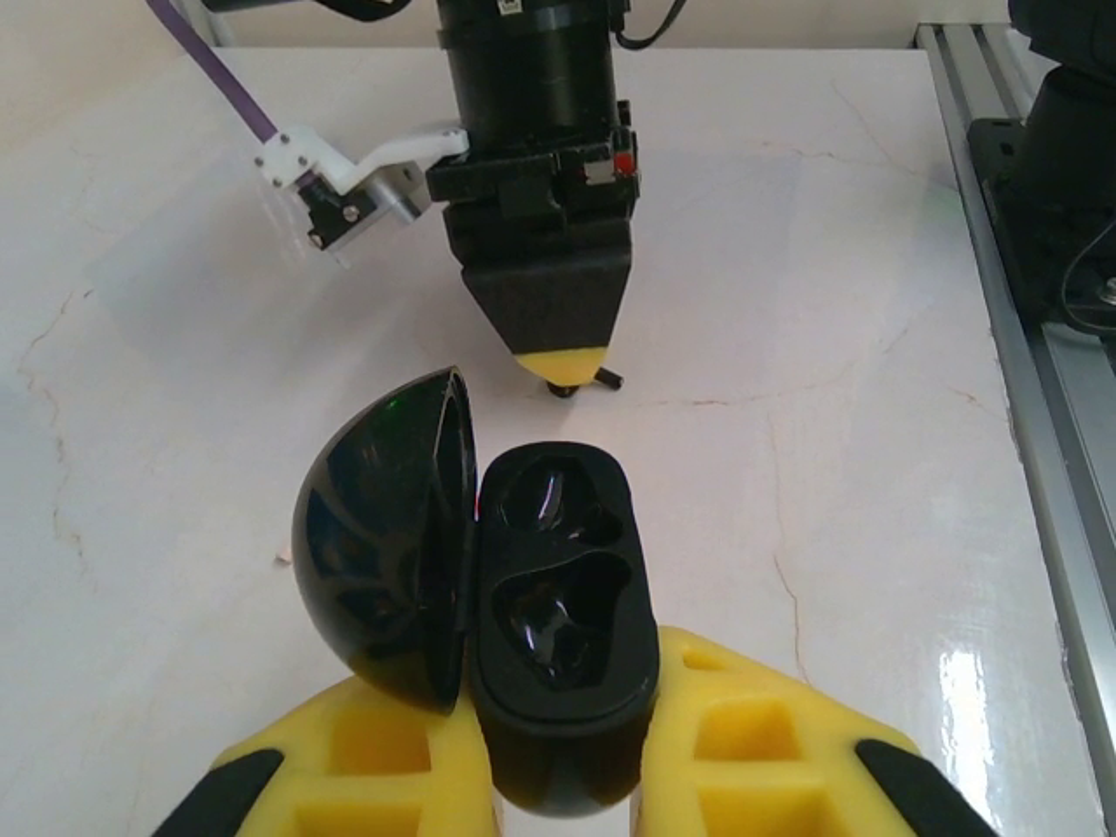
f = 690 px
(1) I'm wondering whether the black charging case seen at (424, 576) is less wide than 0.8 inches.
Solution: no
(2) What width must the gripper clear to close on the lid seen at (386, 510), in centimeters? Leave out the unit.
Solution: 2.1
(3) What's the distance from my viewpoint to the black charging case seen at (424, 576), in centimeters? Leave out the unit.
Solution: 6.6
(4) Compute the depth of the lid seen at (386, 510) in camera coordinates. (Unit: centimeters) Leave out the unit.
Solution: 6.8
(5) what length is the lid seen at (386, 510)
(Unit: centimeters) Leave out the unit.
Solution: 3.1
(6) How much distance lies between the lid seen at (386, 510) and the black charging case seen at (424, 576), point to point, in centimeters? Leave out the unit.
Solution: 0.8
